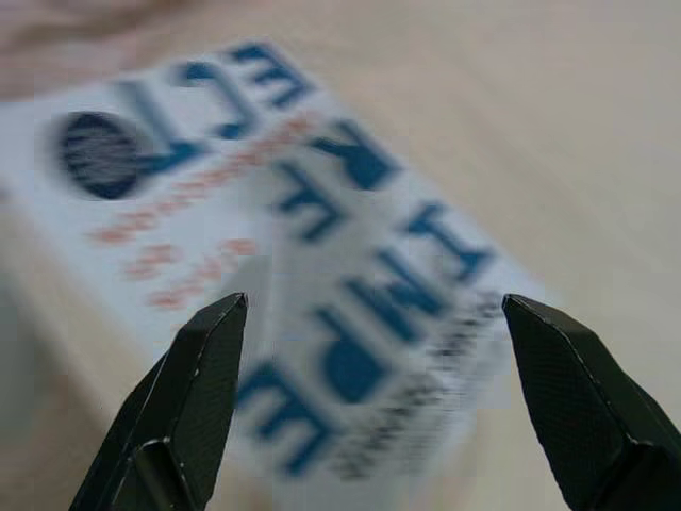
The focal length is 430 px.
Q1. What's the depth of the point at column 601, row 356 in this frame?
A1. 7.5 cm

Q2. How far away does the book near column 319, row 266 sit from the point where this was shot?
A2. 14.5 cm

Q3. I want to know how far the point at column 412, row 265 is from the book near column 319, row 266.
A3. 3.3 cm

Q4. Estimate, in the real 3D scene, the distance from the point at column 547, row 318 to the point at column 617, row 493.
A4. 3.1 cm

